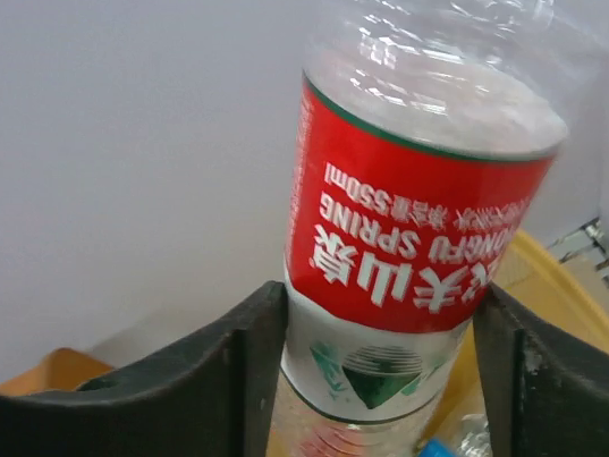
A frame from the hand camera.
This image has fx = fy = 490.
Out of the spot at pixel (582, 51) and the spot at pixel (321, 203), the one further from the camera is the spot at pixel (582, 51).
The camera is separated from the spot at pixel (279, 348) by 12.2 centimeters.
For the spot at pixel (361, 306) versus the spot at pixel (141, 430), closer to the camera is the spot at pixel (141, 430).
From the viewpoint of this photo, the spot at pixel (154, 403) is 6.6 centimeters away.
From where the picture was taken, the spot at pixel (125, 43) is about 32.3 centimeters away.
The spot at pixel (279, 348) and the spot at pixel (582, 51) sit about 39.8 centimeters from each other.
